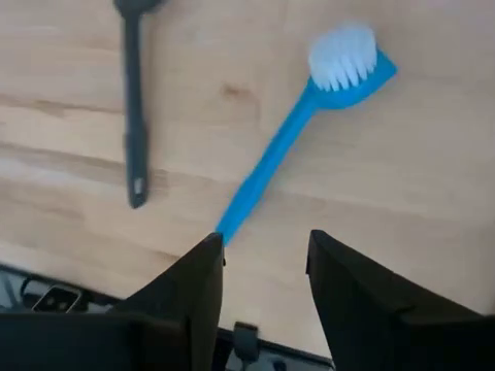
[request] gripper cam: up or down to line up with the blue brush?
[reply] up
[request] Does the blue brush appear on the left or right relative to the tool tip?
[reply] right
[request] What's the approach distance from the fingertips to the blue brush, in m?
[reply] 0.085
